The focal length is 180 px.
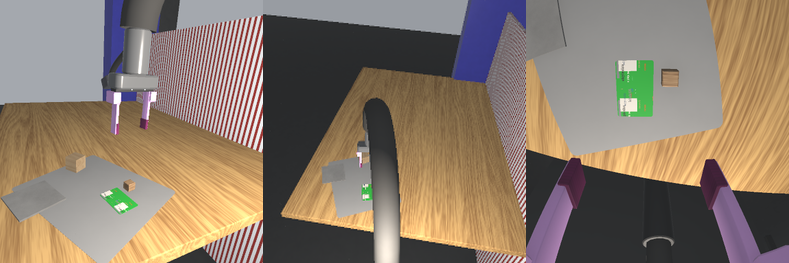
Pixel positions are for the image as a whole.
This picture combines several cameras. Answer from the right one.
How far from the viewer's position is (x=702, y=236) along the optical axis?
2.013 feet

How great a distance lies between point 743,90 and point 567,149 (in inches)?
12.72

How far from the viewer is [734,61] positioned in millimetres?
241

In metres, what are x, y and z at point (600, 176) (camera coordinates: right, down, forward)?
(-0.255, 0.206, 0.764)

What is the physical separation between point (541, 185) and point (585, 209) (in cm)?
22.3

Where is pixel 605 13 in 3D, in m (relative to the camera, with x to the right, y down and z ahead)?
(-0.069, -0.162, 0.201)

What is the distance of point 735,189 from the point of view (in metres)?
0.367

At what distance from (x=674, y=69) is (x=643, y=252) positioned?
0.560 meters

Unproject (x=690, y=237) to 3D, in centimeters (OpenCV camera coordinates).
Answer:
(13.1, 40.6, 59.9)

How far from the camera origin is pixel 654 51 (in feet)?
0.759

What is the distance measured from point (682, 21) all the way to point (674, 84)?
9.1 cm

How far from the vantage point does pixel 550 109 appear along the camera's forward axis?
0.260 metres

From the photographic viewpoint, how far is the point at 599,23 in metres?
0.207

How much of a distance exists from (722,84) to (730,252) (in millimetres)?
242

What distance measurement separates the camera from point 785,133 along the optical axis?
1.003 feet

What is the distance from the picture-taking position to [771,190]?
384mm

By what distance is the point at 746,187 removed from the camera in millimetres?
367

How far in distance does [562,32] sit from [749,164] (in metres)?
0.409
